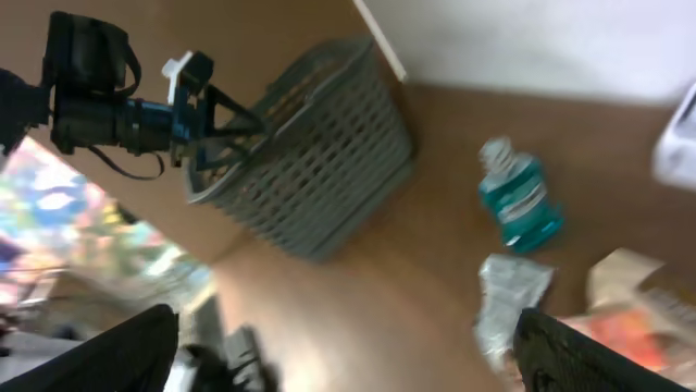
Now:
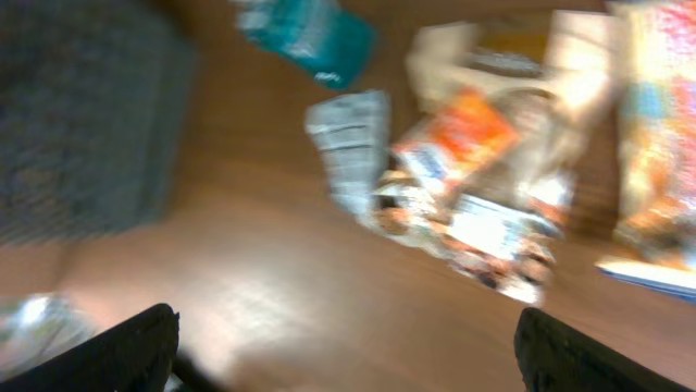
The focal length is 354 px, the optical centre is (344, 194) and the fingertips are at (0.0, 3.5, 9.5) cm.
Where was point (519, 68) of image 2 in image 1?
[691, 319]
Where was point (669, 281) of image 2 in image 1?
out of view
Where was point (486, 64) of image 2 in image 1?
[664, 303]
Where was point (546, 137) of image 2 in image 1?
out of view
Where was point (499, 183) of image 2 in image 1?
out of view
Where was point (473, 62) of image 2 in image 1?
[653, 296]
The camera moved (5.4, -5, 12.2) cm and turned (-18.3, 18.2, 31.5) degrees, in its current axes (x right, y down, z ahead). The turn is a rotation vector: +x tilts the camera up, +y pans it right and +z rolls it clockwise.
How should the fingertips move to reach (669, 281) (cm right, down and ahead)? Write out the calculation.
In image 1: out of view, so can't triangulate
Estimated depth ≈ 20.7 cm
Right of the camera ≈ 19.2 cm
Down from the camera ≈ 5.1 cm
Offset = (right, down, depth) - fingertips = (19.2, 5.1, 20.7) - (0.0, 3.5, 9.5) = (19.2, 1.6, 11.2) cm
Would the fingertips close on that exact spot? no
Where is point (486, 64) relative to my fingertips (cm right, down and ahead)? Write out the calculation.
In image 1: (664, 303)
Lens distortion: small
Corrected for the turn = (664, 303) rotated by (18.3, -18.2, -31.5) degrees = (489, 59)
Parallax in y = 59 - 64 = -5 px, too small to triangulate
Estimated depth ≈ 28.3 cm
Right of the camera = (x - centre x) · depth / focal length = (486 - 344) · 28.3 / 354 = 11.4 cm
Down from the camera = (y - centre y) · depth / focal length = (64 - 194) · 28.3 / 354 = -10.4 cm
Offset = (right, down, depth) - fingertips = (11.4, -10.4, 28.3) - (0.0, 3.5, 9.5) = (11.4, -13.9, 18.8) cm
Would the fingertips close on that exact spot? no
